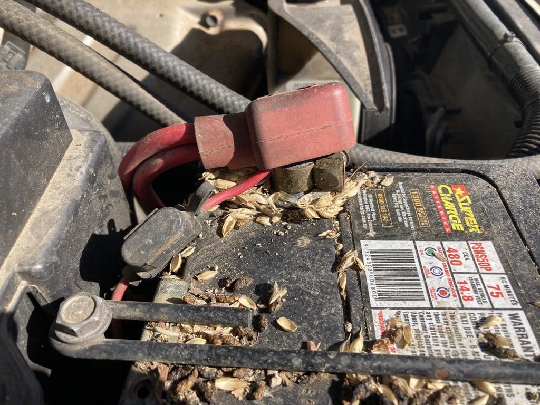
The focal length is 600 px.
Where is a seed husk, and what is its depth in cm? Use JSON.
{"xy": [229, 384], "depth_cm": 28.6}
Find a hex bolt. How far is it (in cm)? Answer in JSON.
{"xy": [82, 318], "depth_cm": 27.9}
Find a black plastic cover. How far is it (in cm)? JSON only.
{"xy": [158, 239], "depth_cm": 31.7}
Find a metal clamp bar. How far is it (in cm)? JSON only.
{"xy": [180, 313], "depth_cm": 29.3}
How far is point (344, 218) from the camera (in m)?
0.356
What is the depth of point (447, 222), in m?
0.352
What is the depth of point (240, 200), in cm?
36.3
